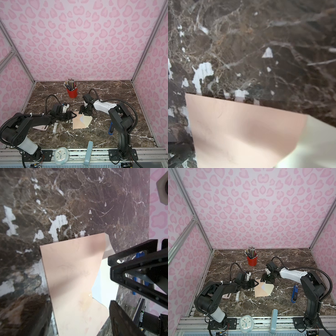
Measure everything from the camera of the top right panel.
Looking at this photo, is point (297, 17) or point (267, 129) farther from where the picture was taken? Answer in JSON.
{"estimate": "point (267, 129)"}
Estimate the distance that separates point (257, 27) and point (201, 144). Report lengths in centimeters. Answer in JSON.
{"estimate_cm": 11.8}
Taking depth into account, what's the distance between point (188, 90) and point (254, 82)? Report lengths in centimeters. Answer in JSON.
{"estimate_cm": 7.3}
